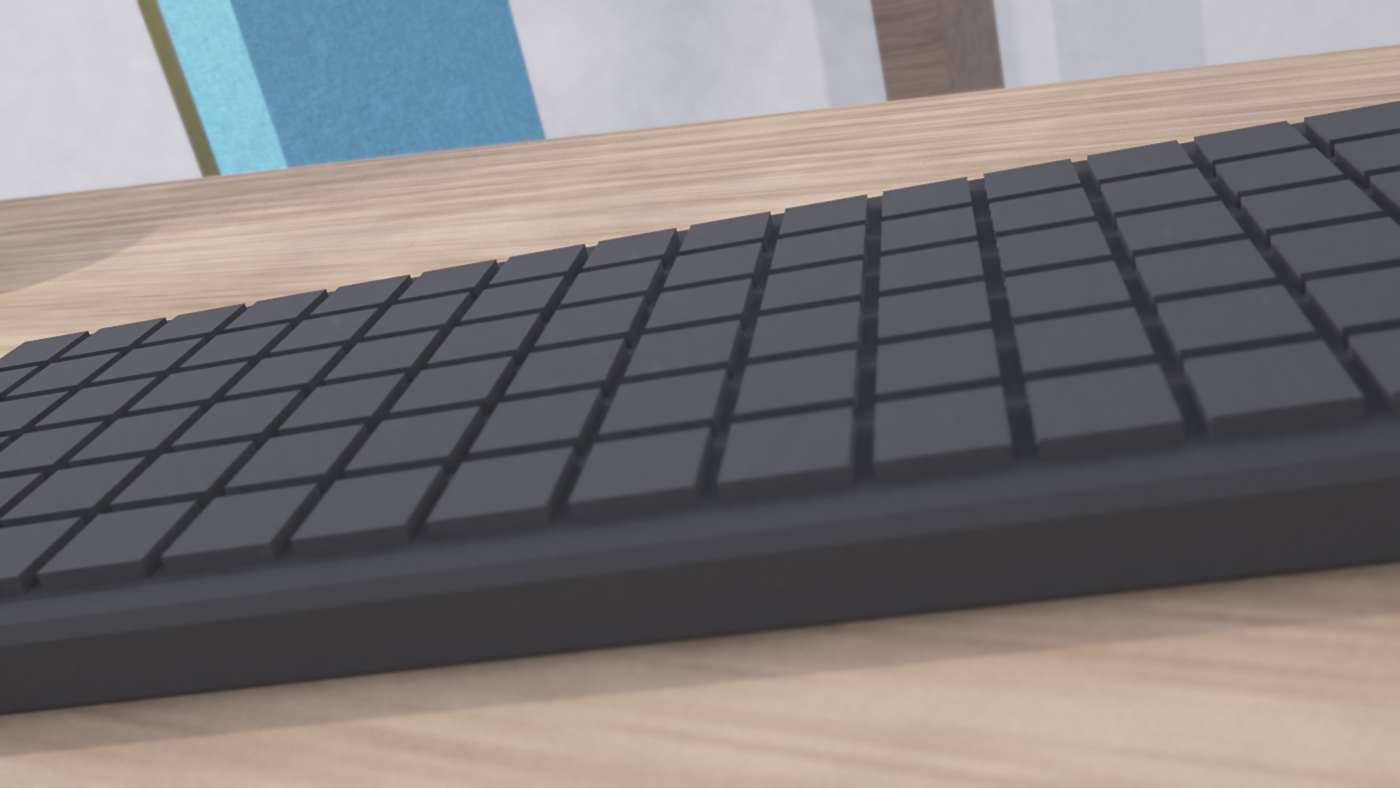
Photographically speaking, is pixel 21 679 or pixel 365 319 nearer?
pixel 21 679

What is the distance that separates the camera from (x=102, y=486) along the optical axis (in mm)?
208

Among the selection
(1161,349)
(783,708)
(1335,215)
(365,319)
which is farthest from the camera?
(365,319)

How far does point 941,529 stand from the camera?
15.2 centimetres

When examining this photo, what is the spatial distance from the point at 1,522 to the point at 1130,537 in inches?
6.40

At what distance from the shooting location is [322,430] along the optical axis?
20.9 centimetres

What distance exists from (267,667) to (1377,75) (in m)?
0.279

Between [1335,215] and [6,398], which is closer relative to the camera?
[1335,215]

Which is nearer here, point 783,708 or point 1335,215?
point 783,708

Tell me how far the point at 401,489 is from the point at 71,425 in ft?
0.306

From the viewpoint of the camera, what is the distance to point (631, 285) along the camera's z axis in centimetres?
24.1

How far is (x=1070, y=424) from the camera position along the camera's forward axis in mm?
158

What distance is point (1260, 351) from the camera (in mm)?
164

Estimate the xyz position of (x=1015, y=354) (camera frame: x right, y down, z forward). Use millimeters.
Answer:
(43, -5, 186)

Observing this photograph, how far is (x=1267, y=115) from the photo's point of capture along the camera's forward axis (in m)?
0.307

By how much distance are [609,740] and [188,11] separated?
5.103 feet

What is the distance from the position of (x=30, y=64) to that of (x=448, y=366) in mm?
3359

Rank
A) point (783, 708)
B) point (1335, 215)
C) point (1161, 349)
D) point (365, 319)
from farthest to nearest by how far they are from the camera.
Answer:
point (365, 319)
point (1335, 215)
point (1161, 349)
point (783, 708)

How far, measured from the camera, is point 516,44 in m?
1.942

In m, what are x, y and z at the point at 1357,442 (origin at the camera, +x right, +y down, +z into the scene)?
(0.071, 0.005, 0.146)

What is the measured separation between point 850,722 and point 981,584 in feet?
0.075

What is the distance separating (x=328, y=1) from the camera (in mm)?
1619

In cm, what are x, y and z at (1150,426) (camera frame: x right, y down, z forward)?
(5.1, 0.4, 15.3)
